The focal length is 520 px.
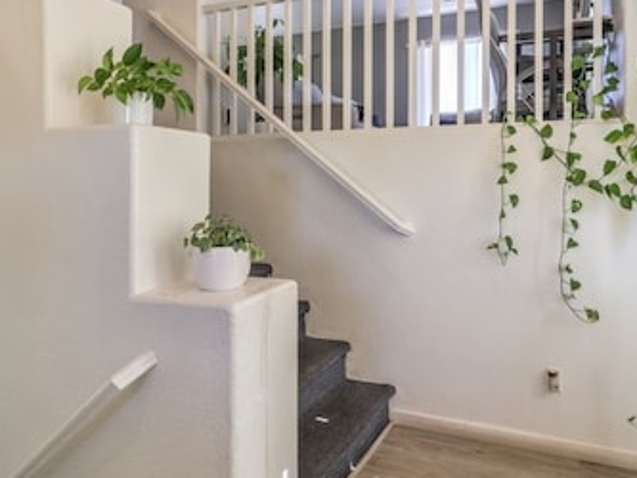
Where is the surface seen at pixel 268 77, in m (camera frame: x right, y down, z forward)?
(-0.26, -0.88, 2.74)

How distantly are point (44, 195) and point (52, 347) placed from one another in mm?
470

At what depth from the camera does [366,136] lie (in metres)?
2.60

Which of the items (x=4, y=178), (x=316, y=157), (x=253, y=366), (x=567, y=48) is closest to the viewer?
(x=253, y=366)

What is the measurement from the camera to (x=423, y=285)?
2529 mm

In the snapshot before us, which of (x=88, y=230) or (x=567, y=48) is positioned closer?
(x=88, y=230)

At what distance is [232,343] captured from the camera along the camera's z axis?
4.59 feet

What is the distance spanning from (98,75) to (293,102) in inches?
64.6

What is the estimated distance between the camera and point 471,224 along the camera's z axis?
94.4 inches

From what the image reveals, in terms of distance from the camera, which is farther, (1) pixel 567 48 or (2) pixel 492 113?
(2) pixel 492 113

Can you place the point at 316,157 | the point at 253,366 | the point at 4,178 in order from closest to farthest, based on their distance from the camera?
the point at 253,366 < the point at 4,178 < the point at 316,157

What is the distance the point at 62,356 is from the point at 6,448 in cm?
42

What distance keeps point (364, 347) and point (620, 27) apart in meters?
1.93

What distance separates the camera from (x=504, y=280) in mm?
2354

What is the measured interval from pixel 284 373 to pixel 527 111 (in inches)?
67.5

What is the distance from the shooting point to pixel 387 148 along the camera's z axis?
2558 mm

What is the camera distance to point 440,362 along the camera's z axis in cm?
253

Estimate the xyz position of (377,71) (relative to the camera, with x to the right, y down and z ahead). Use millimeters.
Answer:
(898, -2511, 7423)

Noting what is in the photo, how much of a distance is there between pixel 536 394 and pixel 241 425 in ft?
4.94

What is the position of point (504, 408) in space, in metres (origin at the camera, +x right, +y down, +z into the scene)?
(0.86, 0.76, 2.42)

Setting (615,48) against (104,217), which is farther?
(615,48)

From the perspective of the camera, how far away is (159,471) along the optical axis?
5.08 ft

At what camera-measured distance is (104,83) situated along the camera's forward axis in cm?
163
